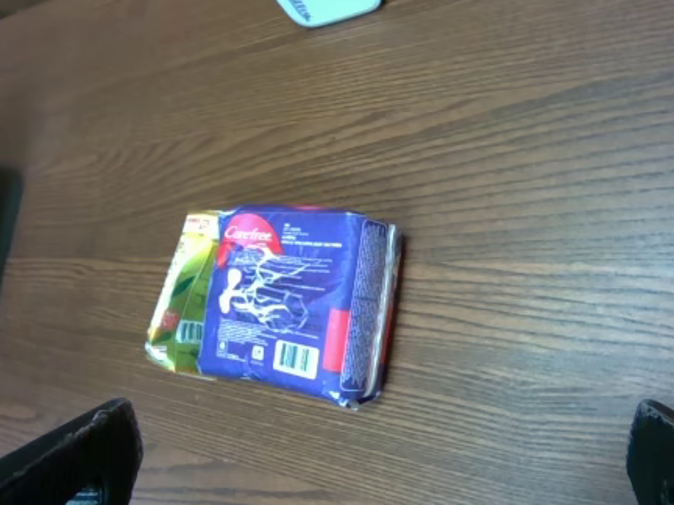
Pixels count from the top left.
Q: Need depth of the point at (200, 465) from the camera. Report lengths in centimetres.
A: 42.6 centimetres.
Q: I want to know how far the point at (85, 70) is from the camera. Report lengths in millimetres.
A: Around 657 millimetres.
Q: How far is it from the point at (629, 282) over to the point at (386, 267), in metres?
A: It's about 0.148 metres.
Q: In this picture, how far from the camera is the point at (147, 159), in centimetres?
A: It's about 54.9 centimetres away.
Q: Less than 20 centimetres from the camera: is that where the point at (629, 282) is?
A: nope
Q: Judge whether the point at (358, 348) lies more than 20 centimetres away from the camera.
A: yep
